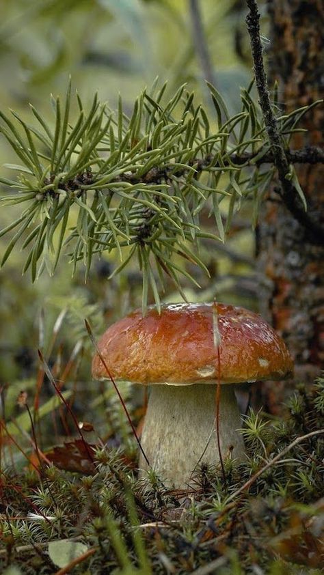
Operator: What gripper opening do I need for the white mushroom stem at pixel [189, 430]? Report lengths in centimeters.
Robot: The width across the white mushroom stem at pixel [189, 430] works out to 4.9 centimeters.
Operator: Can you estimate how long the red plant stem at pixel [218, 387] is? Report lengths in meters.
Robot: Taking its longest dimension, the red plant stem at pixel [218, 387] measures about 0.081 meters.
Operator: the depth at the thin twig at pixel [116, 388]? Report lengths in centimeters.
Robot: The camera sees the thin twig at pixel [116, 388] at a depth of 38.6 centimeters.
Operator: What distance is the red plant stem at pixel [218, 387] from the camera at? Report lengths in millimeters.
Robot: The red plant stem at pixel [218, 387] is at a depth of 370 millimeters.
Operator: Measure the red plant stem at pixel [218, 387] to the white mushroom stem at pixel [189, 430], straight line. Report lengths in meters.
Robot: As the crow flies, the red plant stem at pixel [218, 387] to the white mushroom stem at pixel [189, 430] is 0.043 meters.
